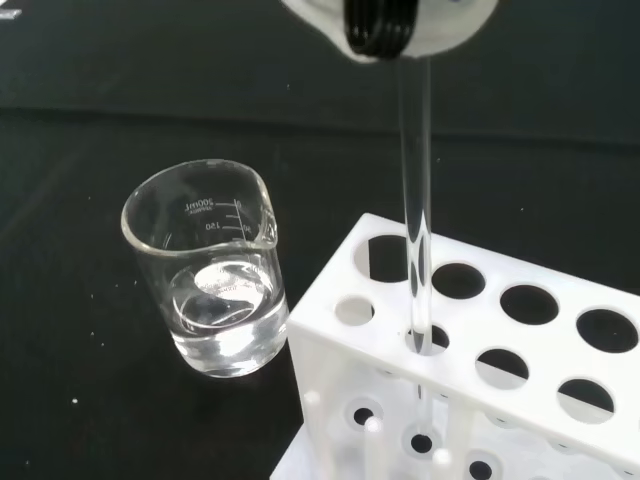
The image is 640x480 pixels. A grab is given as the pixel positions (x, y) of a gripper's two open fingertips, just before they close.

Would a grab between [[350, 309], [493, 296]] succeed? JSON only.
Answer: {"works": true}

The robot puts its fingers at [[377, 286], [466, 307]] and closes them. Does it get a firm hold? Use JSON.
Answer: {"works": true}

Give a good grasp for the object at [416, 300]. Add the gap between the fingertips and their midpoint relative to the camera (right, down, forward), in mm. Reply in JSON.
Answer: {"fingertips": [[381, 307], [461, 301]], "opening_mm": 31, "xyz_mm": [38, 25, 238]}

